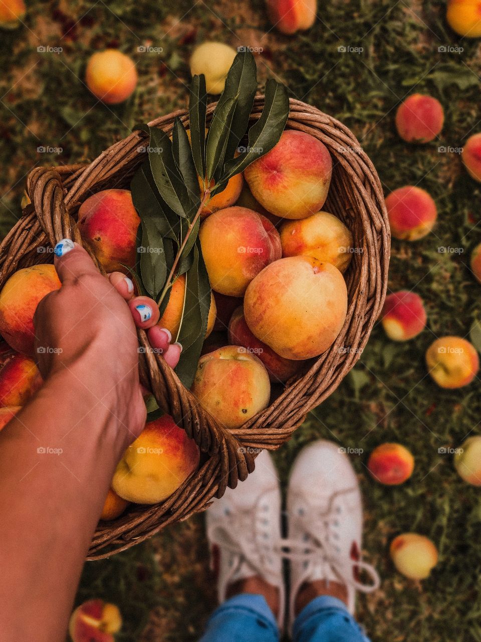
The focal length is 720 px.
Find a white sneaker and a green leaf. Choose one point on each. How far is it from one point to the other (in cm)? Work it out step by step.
White sneaker: at (325, 522), depth: about 84.0 cm
Green leaf: at (197, 121), depth: about 58.7 cm
Offset in the image plane: about 41.9 cm
Depth offset = 84.0 - 58.7 = 25.3 cm
Total distance = sqrt(offset in the image plane^2 + depth offset^2) = sqrt(41.9^2 + 25.3^2) = 48.9 cm
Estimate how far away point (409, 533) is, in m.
0.829
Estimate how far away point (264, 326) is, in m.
0.583
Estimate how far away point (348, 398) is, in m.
0.838
